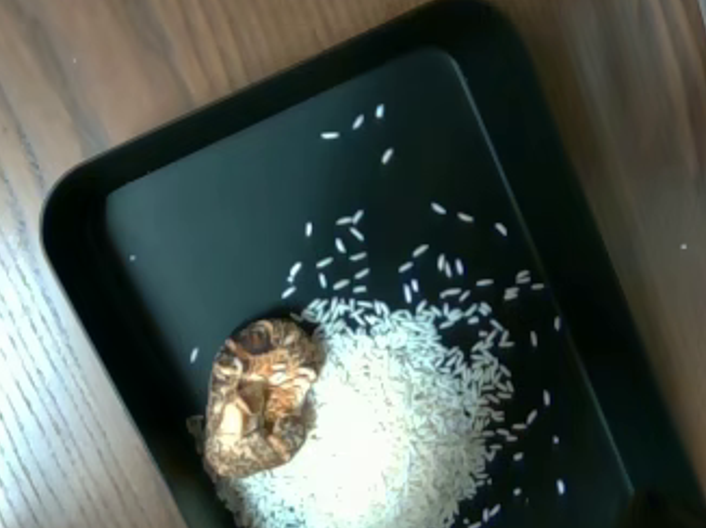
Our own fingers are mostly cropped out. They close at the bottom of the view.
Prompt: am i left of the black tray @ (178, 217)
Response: No

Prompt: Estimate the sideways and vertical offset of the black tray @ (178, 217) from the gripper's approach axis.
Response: Shift 43 mm left and 32 mm down.

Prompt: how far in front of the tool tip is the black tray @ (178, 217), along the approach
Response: 195 mm along the approach axis.

